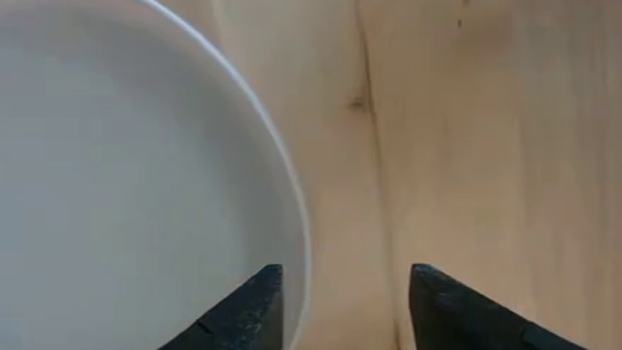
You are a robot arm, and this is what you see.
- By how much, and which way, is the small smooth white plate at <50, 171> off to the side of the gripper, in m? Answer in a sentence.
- For the fingers to line up with the small smooth white plate at <50, 171>, the hand should shift 0.111m to the left.
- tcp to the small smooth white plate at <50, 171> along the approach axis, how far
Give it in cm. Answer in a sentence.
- Along where the gripper points, the separation between its tips and the small smooth white plate at <50, 171> is 7.1cm.
